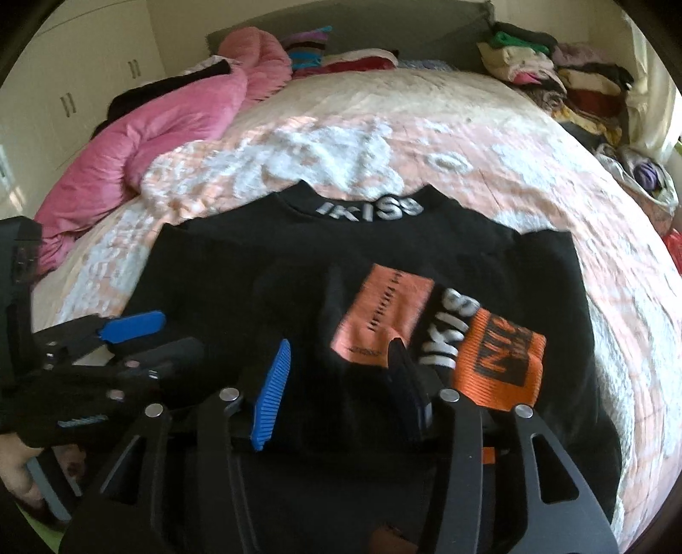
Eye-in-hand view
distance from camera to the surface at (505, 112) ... 50 centimetres.
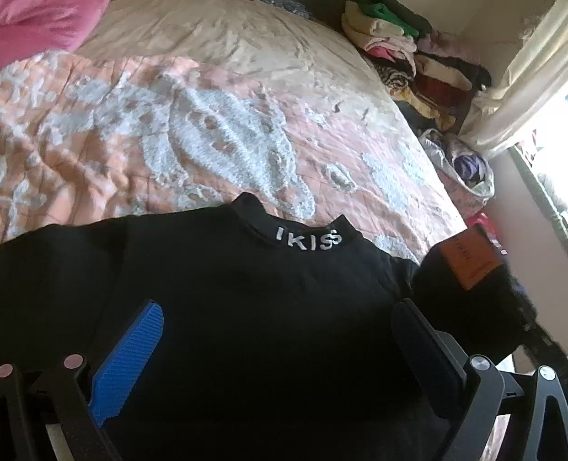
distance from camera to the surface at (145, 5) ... 58 centimetres.
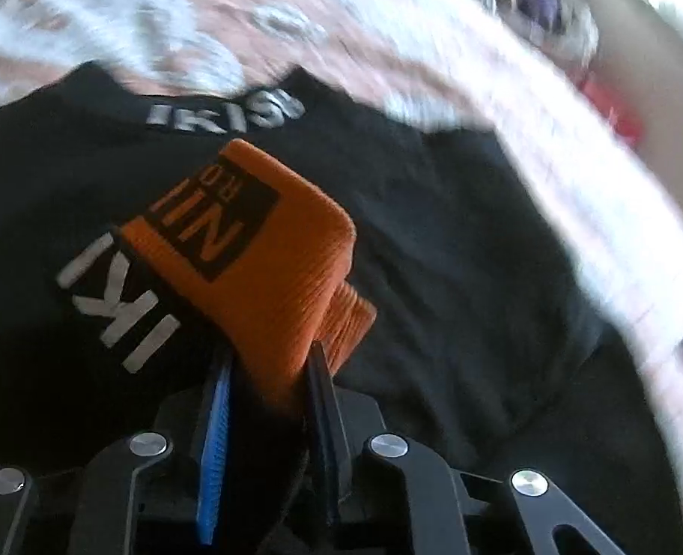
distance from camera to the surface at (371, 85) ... 33 centimetres.
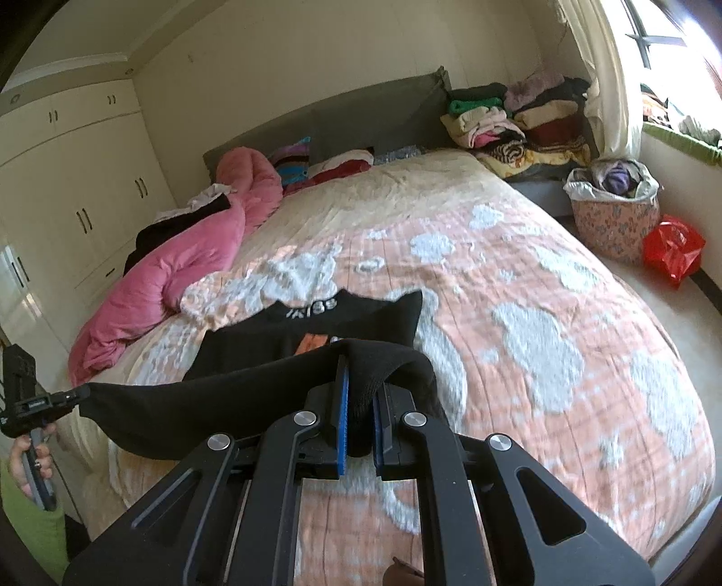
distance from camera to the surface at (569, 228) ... 123 centimetres.
